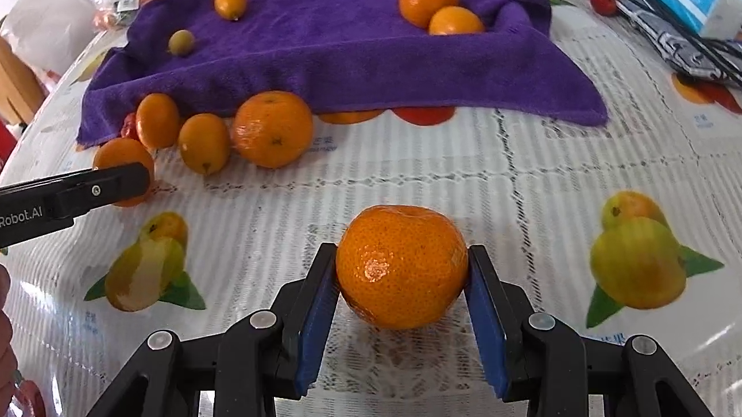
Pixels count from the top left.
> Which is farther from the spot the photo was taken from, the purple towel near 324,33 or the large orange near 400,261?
The purple towel
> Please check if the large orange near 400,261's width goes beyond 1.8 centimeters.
Yes
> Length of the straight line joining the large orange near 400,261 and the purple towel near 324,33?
About 8.3 inches
